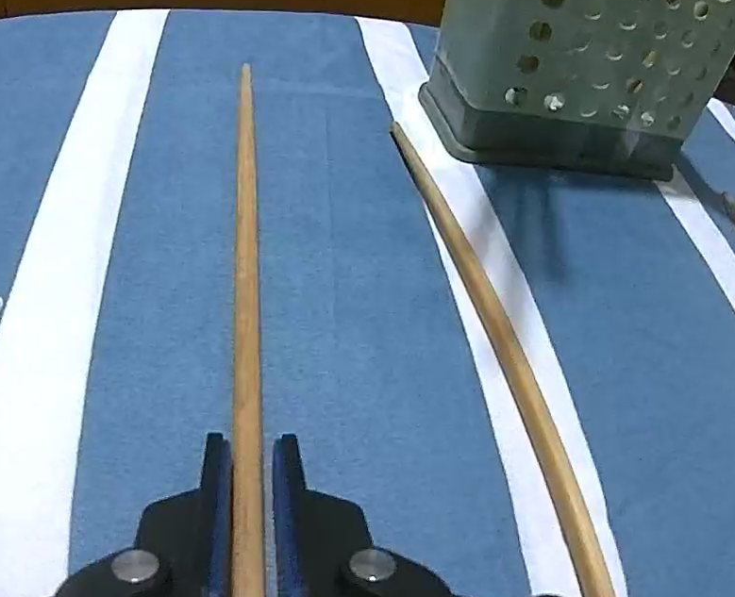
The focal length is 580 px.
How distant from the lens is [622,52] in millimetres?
198

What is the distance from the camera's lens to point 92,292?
0.489 ft

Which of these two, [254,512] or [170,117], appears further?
[170,117]

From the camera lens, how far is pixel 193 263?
0.16 m

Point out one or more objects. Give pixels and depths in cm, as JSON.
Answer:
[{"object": "green perforated utensil holder", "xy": [603, 21], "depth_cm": 18.5}, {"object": "long wooden chopstick", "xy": [246, 285], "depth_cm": 15.7}]

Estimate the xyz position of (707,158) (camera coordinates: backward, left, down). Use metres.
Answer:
(-0.296, -0.206, -0.081)

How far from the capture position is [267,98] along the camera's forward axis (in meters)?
0.23

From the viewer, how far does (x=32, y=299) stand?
0.470 feet

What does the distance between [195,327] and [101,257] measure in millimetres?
40

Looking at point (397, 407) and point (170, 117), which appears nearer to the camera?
point (397, 407)

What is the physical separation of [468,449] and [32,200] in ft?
0.52

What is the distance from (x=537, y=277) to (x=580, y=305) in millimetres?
18

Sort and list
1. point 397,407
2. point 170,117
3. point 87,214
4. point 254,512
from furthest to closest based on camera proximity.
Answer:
point 170,117 > point 87,214 > point 397,407 > point 254,512

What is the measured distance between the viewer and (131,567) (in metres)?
0.07

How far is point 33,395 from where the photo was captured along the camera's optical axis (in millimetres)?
125

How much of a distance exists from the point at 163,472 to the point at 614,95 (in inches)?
8.54

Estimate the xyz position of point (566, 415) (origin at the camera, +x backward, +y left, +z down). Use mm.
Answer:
(-156, -57, 32)

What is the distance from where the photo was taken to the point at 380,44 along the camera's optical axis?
286 mm
